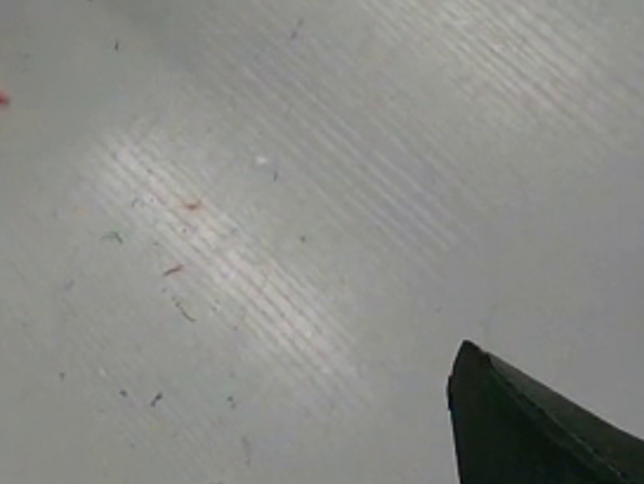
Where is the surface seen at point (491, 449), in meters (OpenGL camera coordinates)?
(0.023, -0.028, -0.127)

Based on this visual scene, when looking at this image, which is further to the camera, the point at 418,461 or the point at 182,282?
the point at 182,282

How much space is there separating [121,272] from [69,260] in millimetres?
27

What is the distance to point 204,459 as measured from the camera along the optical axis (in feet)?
1.172

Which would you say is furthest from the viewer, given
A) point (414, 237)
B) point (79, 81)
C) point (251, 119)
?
point (79, 81)

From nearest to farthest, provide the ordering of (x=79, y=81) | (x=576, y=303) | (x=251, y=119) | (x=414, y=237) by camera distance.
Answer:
1. (x=576, y=303)
2. (x=414, y=237)
3. (x=251, y=119)
4. (x=79, y=81)

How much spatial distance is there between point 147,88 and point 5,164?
0.078 m

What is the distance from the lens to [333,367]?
1.115 ft

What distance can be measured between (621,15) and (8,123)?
25.1 cm

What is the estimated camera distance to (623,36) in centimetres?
31.0

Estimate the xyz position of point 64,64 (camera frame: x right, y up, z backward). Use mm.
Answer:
(-110, 76, -390)

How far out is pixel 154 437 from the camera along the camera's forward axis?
1.200 feet

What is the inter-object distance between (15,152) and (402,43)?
0.176m

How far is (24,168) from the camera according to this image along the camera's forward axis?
39.5cm

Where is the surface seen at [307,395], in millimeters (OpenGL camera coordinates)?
(-6, -56, -343)

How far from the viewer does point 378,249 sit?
33.6 centimetres

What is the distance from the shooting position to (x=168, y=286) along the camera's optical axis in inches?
14.43

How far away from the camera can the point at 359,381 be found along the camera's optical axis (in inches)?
13.24

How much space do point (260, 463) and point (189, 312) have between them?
64 millimetres

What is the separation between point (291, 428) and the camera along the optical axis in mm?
345

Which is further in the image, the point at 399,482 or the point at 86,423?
the point at 86,423

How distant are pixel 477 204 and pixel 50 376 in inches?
7.56

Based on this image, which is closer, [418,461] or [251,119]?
[418,461]
